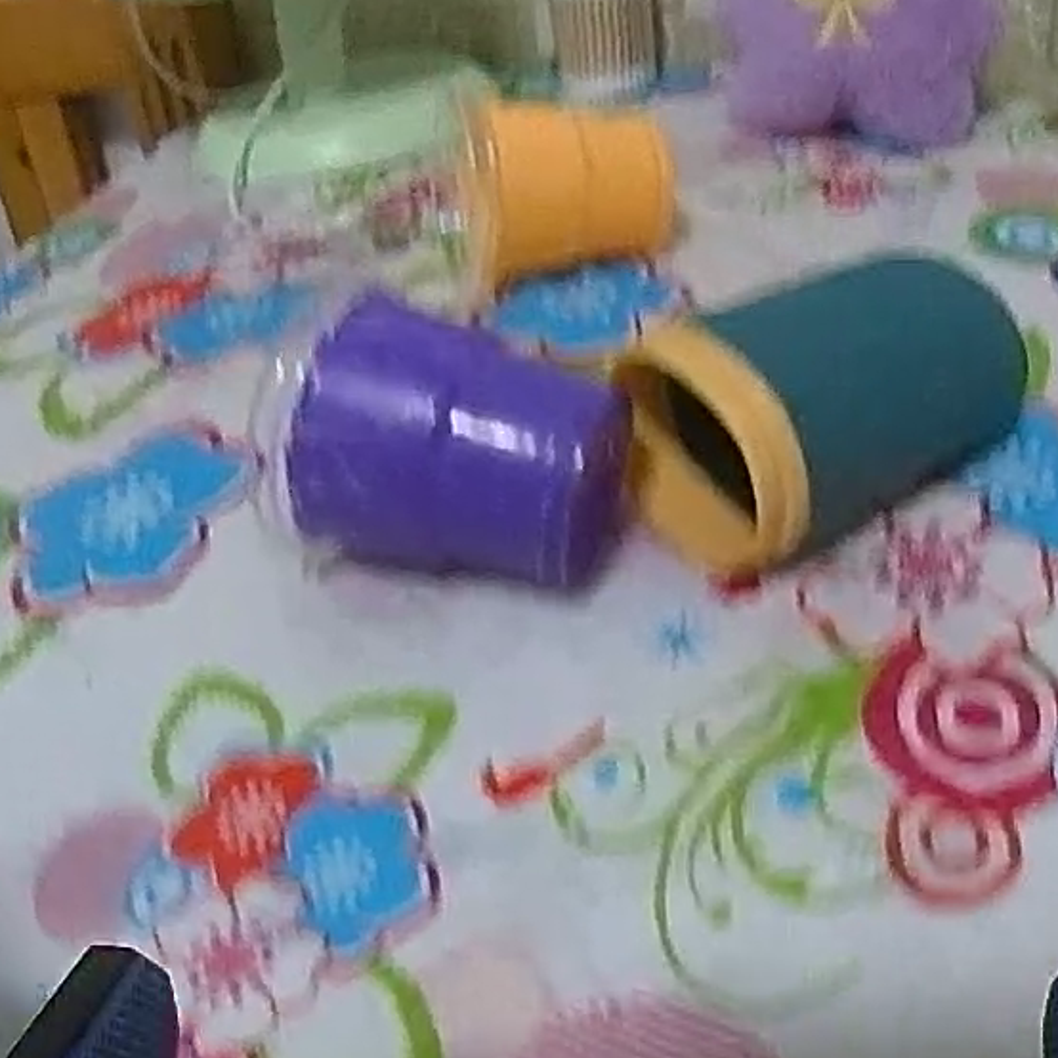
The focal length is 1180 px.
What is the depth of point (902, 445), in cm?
29.0
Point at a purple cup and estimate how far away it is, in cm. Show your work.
Location: (430, 449)
Opposite edges: (413, 567), (498, 340)
Apparent size = √((498 - 413)² + (567 - 340)²) = 242 px
Physical size ≈ 6.0 cm
Depth = focal length · physical size / apparent size = 1180 · 6.0 / 242 = 29.3 cm
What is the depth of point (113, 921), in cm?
23.8
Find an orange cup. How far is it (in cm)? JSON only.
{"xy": [558, 191], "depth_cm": 39.5}
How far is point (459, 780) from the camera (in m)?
0.260
